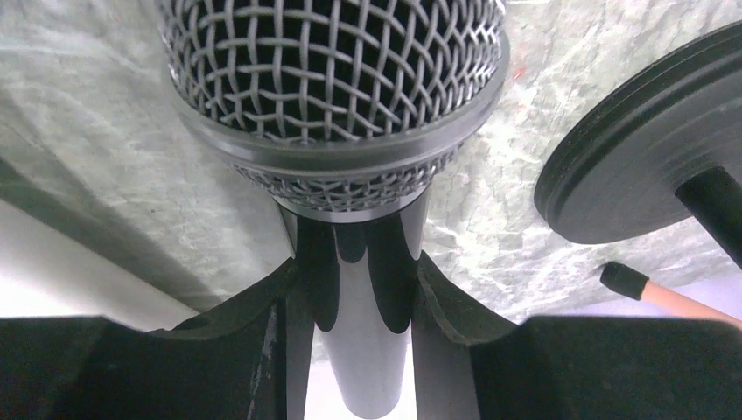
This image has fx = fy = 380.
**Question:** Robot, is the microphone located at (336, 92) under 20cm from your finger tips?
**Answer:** yes

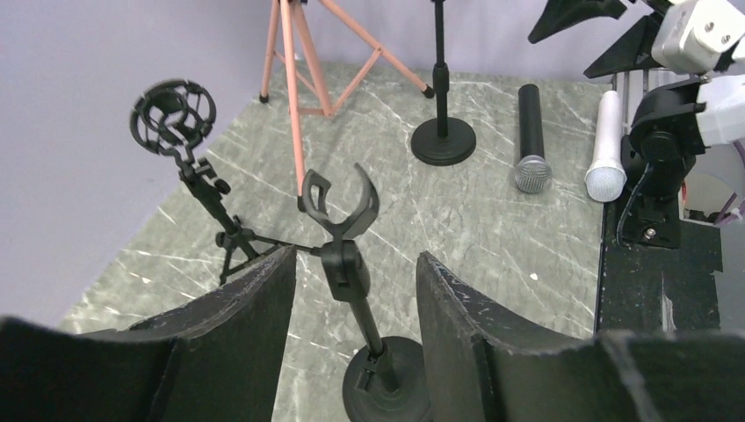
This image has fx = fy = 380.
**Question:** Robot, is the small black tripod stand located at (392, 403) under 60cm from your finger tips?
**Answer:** yes

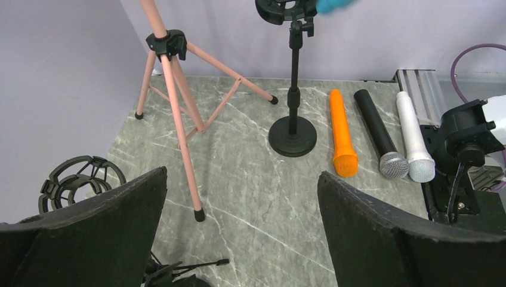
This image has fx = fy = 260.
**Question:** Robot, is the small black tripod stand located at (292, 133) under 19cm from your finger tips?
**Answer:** no

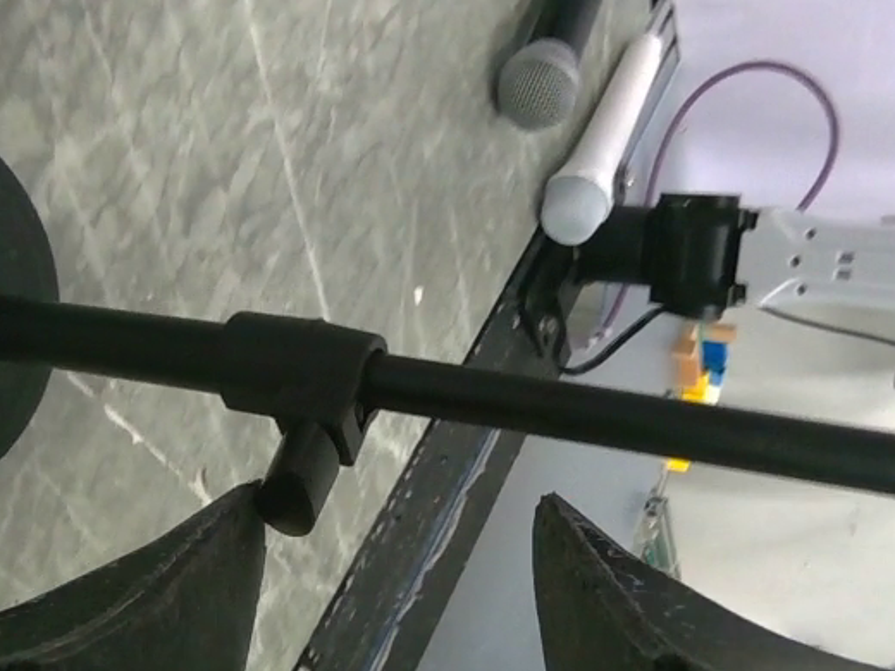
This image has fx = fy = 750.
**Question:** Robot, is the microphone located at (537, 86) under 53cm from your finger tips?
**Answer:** yes

